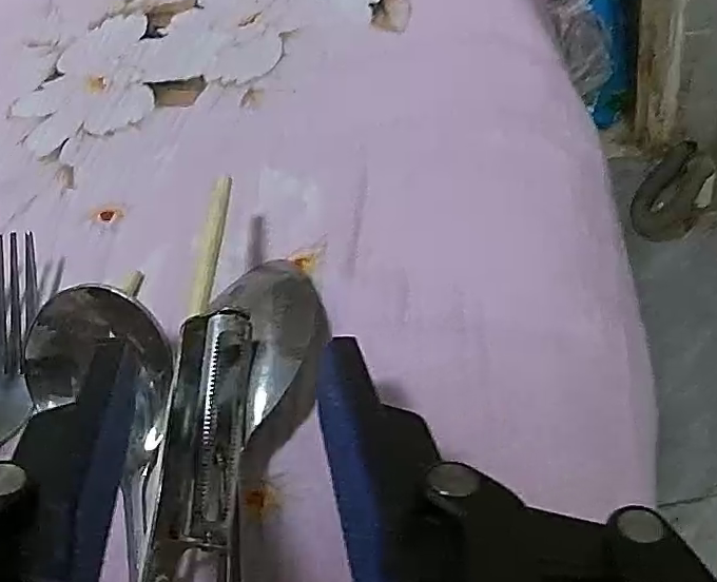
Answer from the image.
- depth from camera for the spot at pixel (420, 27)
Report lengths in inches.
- 8.7 inches.
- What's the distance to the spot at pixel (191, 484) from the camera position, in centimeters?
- 12.8 centimeters.
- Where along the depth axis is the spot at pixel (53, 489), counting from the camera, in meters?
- 0.078 meters.
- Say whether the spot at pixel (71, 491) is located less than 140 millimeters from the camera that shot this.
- Yes.
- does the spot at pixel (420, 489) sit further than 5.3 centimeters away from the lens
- Yes.
